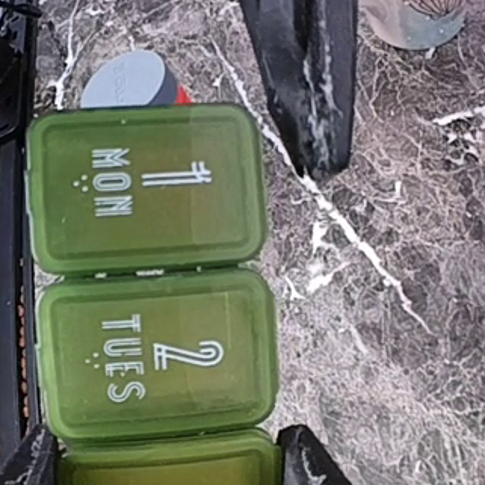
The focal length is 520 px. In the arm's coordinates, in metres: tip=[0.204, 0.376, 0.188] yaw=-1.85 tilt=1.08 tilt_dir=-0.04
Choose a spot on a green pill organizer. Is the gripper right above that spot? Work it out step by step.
Green pill organizer: pixel (154, 188)
Spot straight below the gripper: (170, 451)
Error right in the image: about 0.012 m, ignoring height (the point only appears left of the landing spot because of the viewpoint)
Error up in the image: about 0.040 m
Image right, in the arm's axes = (cos(yaw), sin(yaw)) = (cos(-1.85), sin(-1.85)) = (-0.276, -0.961)
Image up, in the arm's axes = (-sin(yaw), cos(yaw)) = (0.961, -0.276)
Move = error right * image right + error up * image up = 0.012 * (-0.276, -0.961) + 0.040 * (0.961, -0.276) = (0.035, -0.023) m
Target = tip + move = (0.204, 0.376) + (0.035, -0.023) = (0.239, 0.353) m
Length of the move = sqrt(0.035^2 + (-0.023)^2) = 0.042 m
Lined up (within 0.02 m)? 0.042 >= 0.02, so no
